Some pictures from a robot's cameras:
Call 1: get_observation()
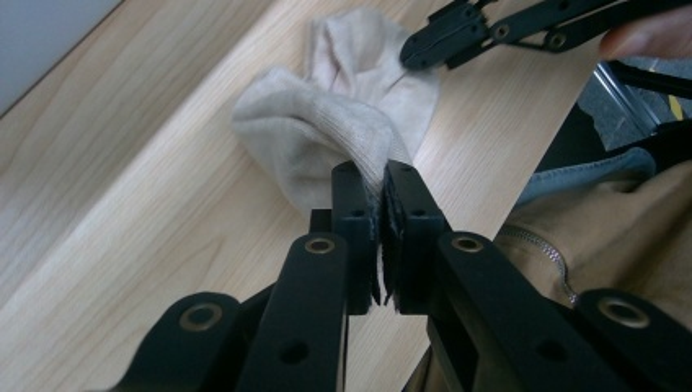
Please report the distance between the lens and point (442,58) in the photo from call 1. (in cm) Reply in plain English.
Point (442,58) in the photo from call 1 has a depth from the camera of 16.8 cm.
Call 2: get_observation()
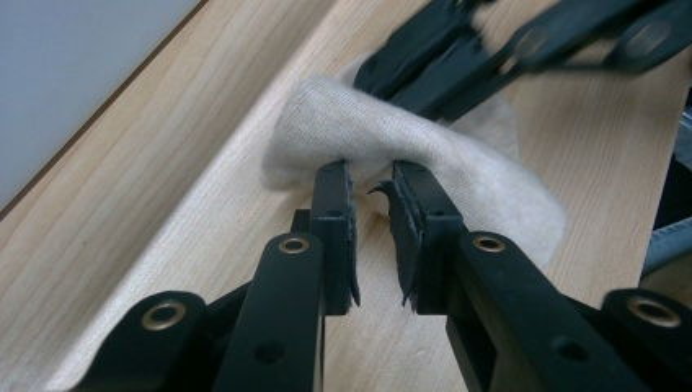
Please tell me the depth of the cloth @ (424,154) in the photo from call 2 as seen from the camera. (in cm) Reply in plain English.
The distance between the lens and the cloth @ (424,154) in the photo from call 2 is 8.6 cm.
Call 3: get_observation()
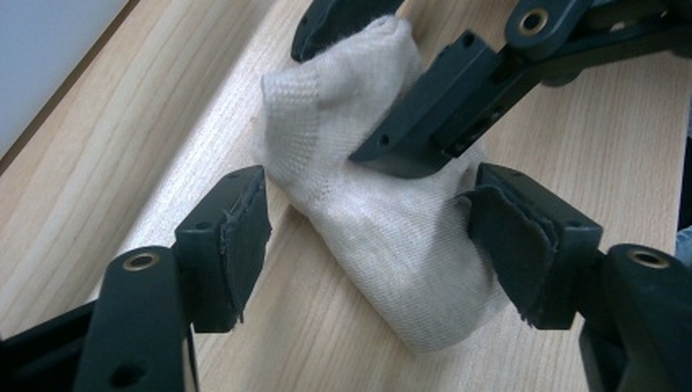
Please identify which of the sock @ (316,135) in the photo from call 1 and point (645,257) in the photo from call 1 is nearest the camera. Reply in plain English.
Measured from the camera, the closer of the sock @ (316,135) in the photo from call 1 and point (645,257) in the photo from call 1 is the sock @ (316,135) in the photo from call 1.
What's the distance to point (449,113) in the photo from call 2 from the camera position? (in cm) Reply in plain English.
The photo places point (449,113) in the photo from call 2 at a depth of 10.2 cm.
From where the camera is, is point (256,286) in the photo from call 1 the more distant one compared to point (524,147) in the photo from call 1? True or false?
False.
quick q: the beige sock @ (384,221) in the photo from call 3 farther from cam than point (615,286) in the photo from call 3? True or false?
True.
